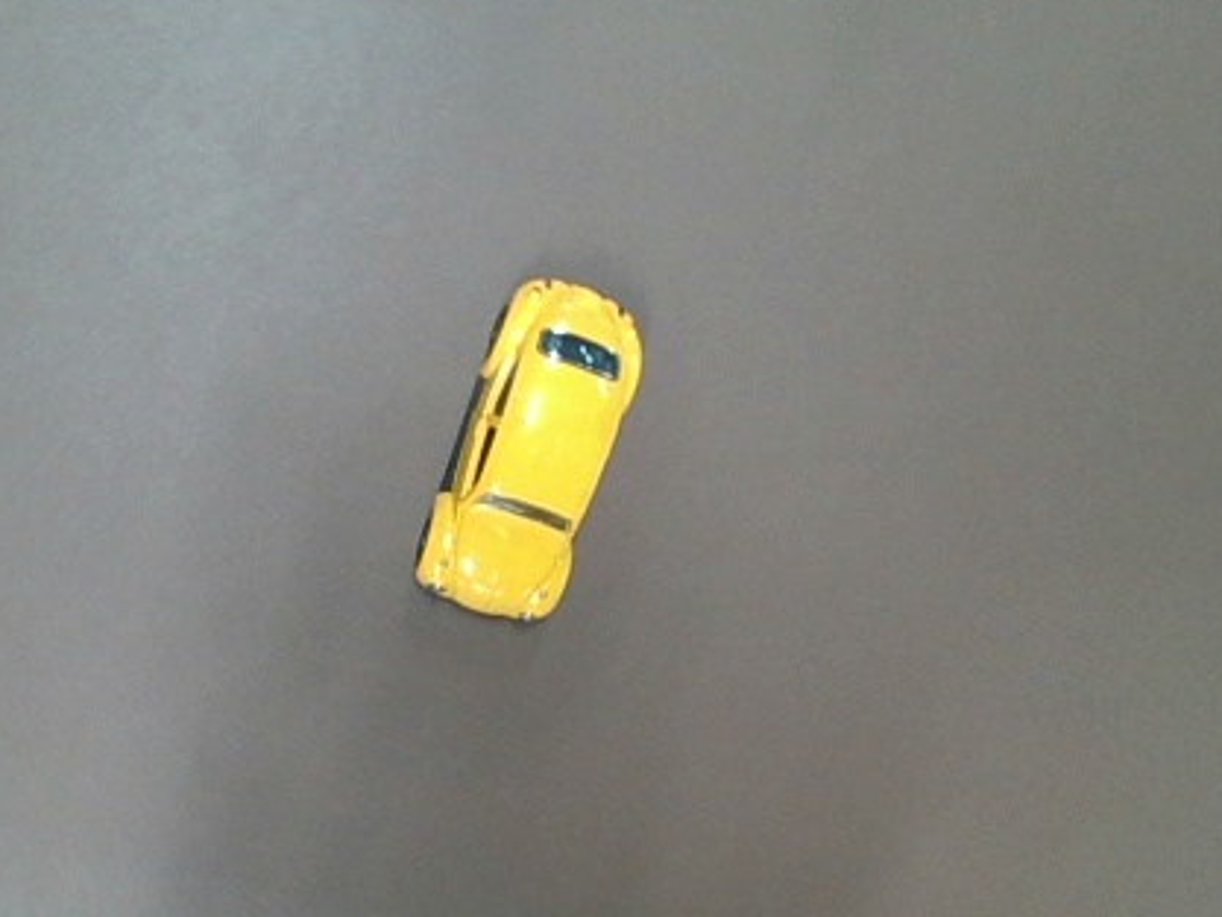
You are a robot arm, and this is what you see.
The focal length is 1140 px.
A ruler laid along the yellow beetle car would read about 4.1 in.
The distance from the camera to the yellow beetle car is 13.1 in.
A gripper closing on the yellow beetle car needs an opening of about 1.7 in.
